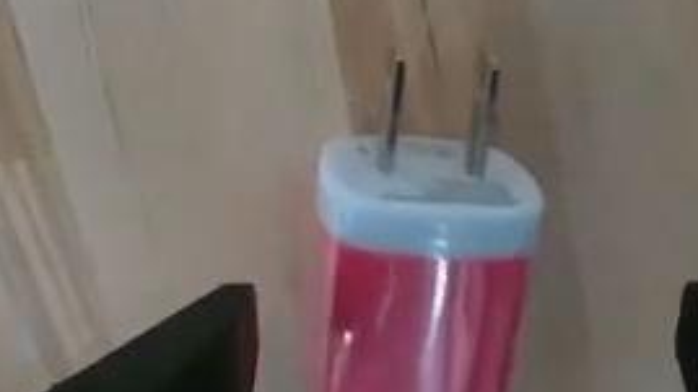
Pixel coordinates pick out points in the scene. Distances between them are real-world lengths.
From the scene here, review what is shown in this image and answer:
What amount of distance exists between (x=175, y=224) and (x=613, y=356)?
7.8 centimetres

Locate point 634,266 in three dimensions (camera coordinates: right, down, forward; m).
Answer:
(0.048, 0.012, 0.140)

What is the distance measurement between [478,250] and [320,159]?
28 millimetres

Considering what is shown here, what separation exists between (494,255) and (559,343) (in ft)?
0.161

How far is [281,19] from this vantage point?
0.392 ft

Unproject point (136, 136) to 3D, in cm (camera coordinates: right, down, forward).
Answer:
(-3.1, -0.9, 12.4)

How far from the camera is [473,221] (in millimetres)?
100

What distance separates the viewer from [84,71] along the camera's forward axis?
0.392 ft

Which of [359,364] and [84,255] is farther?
[84,255]

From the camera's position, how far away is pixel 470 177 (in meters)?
0.111

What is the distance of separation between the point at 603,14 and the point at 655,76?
1.4 centimetres

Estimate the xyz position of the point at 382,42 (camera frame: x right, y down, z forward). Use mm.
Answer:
(5, -22, 122)

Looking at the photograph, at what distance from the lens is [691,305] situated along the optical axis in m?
0.102

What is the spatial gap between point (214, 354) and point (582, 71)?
0.073 metres

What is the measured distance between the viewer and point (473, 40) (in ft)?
0.405

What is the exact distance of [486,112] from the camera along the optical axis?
4.94 inches

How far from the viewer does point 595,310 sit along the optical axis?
142 millimetres

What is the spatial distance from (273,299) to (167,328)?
4.6cm

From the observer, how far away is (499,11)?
0.122 metres
